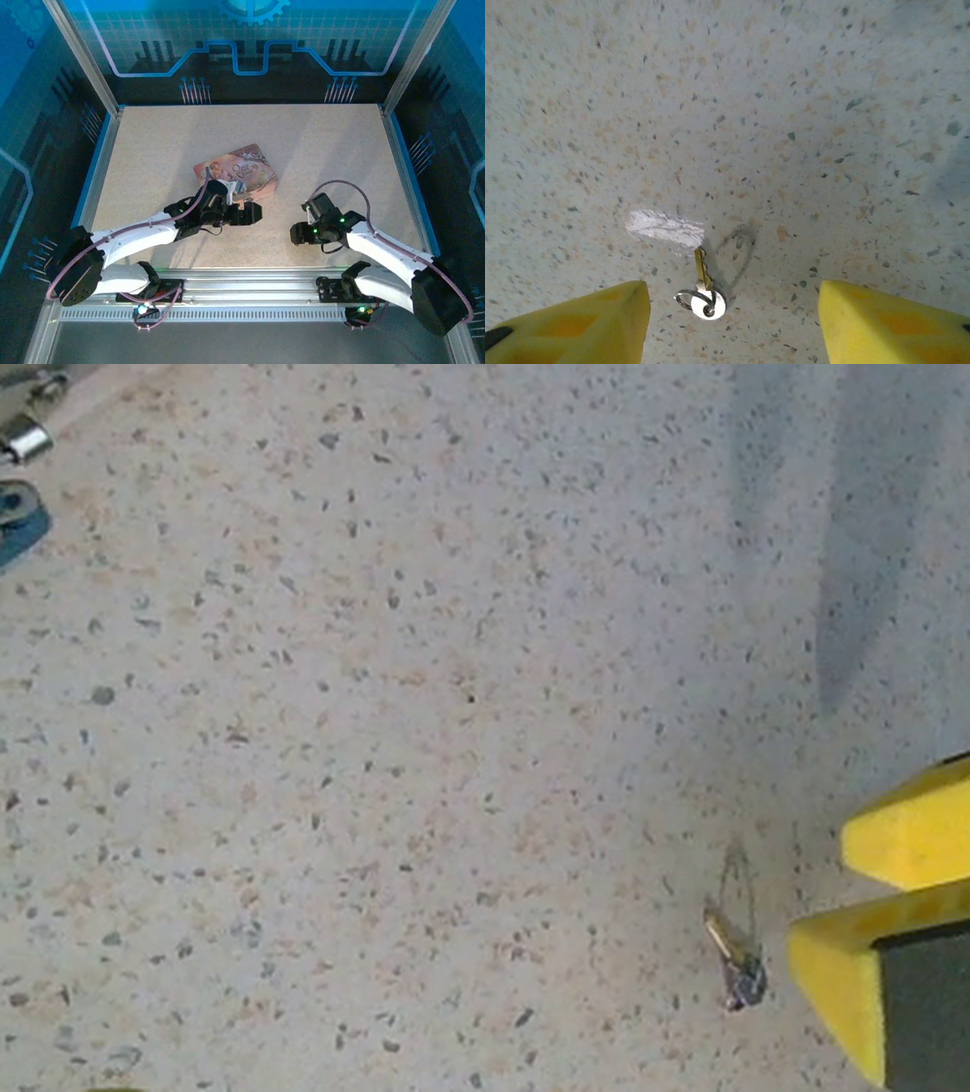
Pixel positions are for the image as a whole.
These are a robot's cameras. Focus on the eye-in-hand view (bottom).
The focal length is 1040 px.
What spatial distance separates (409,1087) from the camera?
21.4cm

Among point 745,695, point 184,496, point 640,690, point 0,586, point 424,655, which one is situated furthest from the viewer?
point 745,695

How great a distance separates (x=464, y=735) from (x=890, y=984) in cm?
10.5

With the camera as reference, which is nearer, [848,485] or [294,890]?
[294,890]

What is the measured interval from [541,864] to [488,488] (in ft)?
0.288

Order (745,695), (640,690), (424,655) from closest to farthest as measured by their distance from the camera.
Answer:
1. (424,655)
2. (640,690)
3. (745,695)

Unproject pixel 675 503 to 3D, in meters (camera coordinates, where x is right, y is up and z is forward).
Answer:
(0.052, 0.061, 0.281)

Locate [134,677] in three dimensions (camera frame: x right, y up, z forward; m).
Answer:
(-0.061, 0.009, 0.193)

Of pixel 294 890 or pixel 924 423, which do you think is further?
pixel 924 423

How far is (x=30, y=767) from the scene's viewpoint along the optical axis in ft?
0.594

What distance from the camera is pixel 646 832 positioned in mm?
261

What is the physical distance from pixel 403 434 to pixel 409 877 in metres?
0.096

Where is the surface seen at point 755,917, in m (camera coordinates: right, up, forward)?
(0.076, -0.053, 0.281)

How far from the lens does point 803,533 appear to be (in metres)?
0.314

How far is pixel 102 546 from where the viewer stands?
193 millimetres

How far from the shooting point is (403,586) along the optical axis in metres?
0.228

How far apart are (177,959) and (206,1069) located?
0.067 ft

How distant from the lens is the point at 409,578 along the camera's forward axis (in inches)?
9.01

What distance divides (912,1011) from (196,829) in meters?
0.146

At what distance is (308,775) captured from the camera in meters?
0.210

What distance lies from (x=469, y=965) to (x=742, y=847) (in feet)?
0.311

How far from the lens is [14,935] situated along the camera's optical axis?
17.7 cm

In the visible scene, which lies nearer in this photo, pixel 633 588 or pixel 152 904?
pixel 152 904
